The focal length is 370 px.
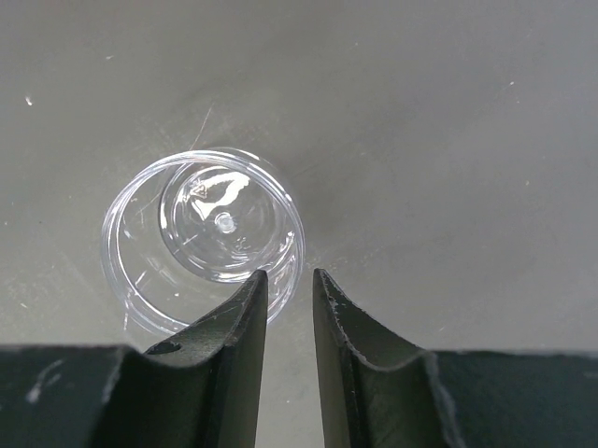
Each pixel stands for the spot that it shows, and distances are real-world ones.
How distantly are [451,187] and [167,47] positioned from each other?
167 millimetres

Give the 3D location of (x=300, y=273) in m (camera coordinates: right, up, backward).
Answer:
(0.001, -0.027, -0.214)

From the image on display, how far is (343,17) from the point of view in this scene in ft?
0.592

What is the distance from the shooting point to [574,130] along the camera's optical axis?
0.639 ft

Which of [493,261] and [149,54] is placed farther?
[493,261]

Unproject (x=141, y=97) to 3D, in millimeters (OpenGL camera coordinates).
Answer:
(-82, 68, -189)

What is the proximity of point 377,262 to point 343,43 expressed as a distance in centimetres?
12.0

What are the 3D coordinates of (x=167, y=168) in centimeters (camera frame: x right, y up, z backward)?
(-7.1, 3.2, -19.8)

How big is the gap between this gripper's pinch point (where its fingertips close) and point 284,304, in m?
0.075

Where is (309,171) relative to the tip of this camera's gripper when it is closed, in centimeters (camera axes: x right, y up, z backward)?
(1.0, 5.1, -5.1)

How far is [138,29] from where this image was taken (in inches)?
7.14

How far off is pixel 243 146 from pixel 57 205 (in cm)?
11.1

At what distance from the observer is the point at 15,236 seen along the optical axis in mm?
208

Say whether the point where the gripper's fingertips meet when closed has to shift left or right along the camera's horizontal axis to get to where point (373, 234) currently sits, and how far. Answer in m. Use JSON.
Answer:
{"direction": "right", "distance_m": 0.046}

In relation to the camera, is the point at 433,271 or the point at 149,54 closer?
the point at 149,54

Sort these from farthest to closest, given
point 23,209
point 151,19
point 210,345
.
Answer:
point 23,209 > point 151,19 > point 210,345

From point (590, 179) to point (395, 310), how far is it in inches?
5.16

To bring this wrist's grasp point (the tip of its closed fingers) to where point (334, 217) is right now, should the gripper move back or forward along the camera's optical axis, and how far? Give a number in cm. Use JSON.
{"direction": "forward", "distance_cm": 5.8}

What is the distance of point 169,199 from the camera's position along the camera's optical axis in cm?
20.1

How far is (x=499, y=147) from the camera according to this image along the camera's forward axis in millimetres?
197

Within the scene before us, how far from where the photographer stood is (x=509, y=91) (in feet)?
0.622

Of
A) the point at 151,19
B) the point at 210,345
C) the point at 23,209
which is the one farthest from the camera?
the point at 23,209

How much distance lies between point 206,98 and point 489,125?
0.151m

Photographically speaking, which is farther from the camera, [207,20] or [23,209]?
[23,209]

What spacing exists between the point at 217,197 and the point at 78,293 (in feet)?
0.345

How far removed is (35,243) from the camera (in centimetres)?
20.9

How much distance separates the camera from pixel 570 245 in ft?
0.693
